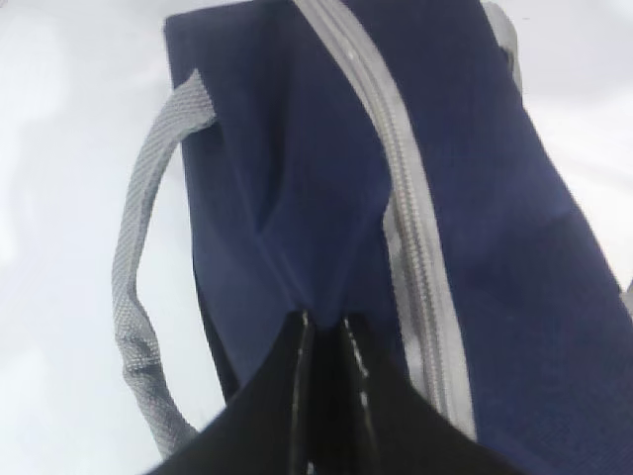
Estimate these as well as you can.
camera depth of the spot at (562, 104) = 40.2 cm
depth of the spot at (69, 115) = 41.0 cm
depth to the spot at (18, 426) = 35.4 cm
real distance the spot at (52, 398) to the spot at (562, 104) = 45.6 cm
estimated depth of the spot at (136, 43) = 42.3 cm
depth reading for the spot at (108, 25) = 42.9 cm
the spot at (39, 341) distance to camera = 36.8 cm
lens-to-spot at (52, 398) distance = 35.8 cm
